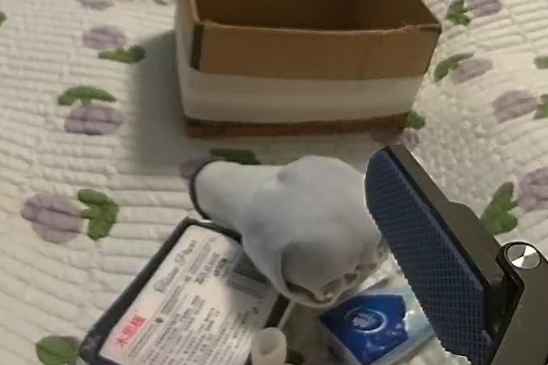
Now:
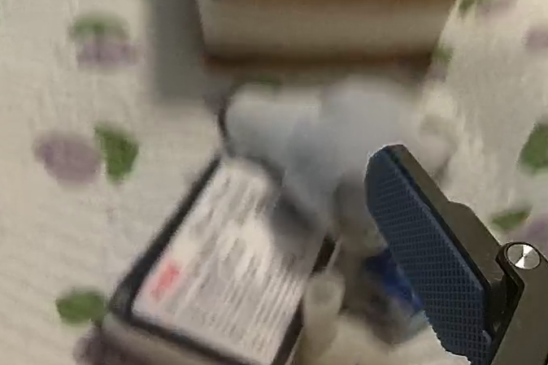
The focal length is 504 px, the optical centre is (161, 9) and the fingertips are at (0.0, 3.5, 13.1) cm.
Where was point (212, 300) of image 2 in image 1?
[169, 349]
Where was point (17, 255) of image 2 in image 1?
[1, 303]
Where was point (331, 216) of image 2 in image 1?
[280, 279]
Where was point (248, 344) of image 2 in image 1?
out of view
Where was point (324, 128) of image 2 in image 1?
[280, 197]
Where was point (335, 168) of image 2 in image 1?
[286, 234]
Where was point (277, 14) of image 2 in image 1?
[253, 84]
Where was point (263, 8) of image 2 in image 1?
[239, 78]
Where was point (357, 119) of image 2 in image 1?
[311, 189]
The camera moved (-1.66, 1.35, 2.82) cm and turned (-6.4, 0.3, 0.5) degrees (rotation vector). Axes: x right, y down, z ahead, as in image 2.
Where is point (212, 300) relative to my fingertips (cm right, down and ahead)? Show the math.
Match in image 1: (169, 349)
Lens distortion: significant, but it mostly cancels in the depth
Without the rotation = (169, 349) rotated by (6.4, -0.3, -0.5) degrees = (168, 272)
Parallax in x = 168 − 212 = -44 px
Pixels from centre = 168 − 161 = 7 px
Depth = (focal length × move right − pixels from centre × move ahead) / parallax = (504 × (-1.66) − 7 × 2.82) / (-44) = (-836.64 − 19.74) / (-44) = -856.38 / (-44) = 19.5 cm
Right of the camera ≈ 2.2 cm
Down from the camera ≈ 12.9 cm
From the fingertips = (right, down, depth) − fingertips = (2.2, 12.9, 19.5) − (0.0, 3.5, 13.1) = (2.2, 9.4, 6.4) cm
Would closing now pinch that exact spot? no
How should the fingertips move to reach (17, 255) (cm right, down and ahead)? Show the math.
Match in image 1: (1, 303)
Lens distortion: too large to triangulate
Estimated depth ≈ 23.0 cm
Right of the camera ≈ -7.5 cm
Down from the camera ≈ 12.7 cm
From the fingertips = (right, down, depth) − fingertips = (-7.5, 12.7, 23.0) − (0.0, 3.5, 13.1) = (-7.5, 9.2, 9.9) cm
Would closing now pinch that exact spot? no
